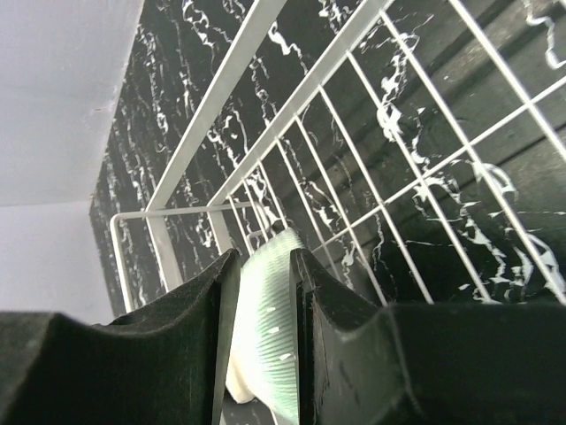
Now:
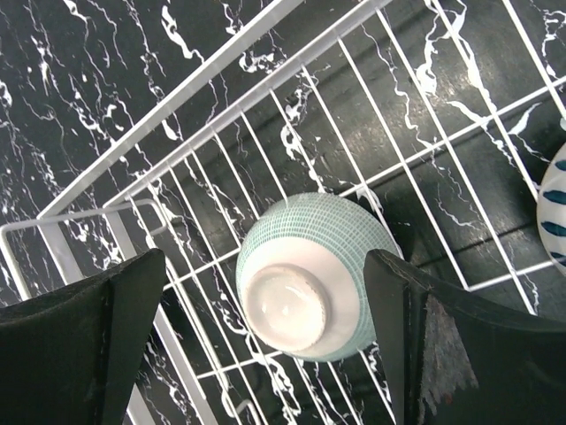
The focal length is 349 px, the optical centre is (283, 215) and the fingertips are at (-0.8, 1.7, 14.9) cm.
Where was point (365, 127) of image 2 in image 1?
[483, 84]
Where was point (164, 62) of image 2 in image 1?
[268, 64]
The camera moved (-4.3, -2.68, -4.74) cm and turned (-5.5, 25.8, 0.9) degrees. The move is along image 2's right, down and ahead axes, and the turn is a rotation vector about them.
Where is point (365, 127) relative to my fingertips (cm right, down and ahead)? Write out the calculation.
Match in image 1: (483, 84)
Lens distortion: small
With the camera's turn undone = (483, 84) rotated by (5.5, -25.8, -0.9) degrees = (309, 63)
Disparity in y = 63 - 127 = -64 px
Pixels from centre = 63 - 215 = -152 px
Depth = (focal length * move down - pixels from centre * move ahead) / disparity = (349 * (-2.68) - (-152) * (-4.74)) / (-64) = (-935.32 - 720.48) / (-64) = -1655.8 / (-64) = 25.9 cm
Right of the camera = (x - centre x) * depth / focal length = (365 - 283) * 25.9 / 349 = 6.1 cm
Down from the camera = (y - centre y) * depth / focal length = (127 - 215) * 25.9 / 349 = -6.5 cm
Offset = (right, down, depth) - fingertips = (6.1, -6.5, 25.9) - (-0.8, 1.7, 14.9) = (6.9, -8.2, 11.0) cm
Between the fingers? no
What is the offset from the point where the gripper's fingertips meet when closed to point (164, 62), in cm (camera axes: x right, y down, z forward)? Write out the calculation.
Match in image 1: (268, 64)
Lens distortion: small
With the camera's turn undone = (268, 64) rotated by (5.5, -25.8, -0.9) degrees = (86, -1)
Disparity in x = 86 - 164 = -78 px
Pixels from centre = 86 - 283 = -197 px
Depth = (focal length * move right - pixels from centre * move ahead) / disparity = (349 * (-4.3) - (-197) * (-4.74)) / (-78) = (-1500.7 - 933.78) / (-78) = -2434.48 / (-78) = 31.2 cm
Right of the camera = (x - centre x) * depth / focal length = (164 - 283) * 31.2 / 349 = -10.6 cm
Down from the camera = (y - centre y) * depth / focal length = (62 - 215) * 31.2 / 349 = -13.7 cm
Offset = (right, down, depth) - fingertips = (-10.6, -13.7, 31.2) - (-0.8, 1.7, 14.9) = (-9.8, -15.4, 16.3) cm
Between the fingers? no
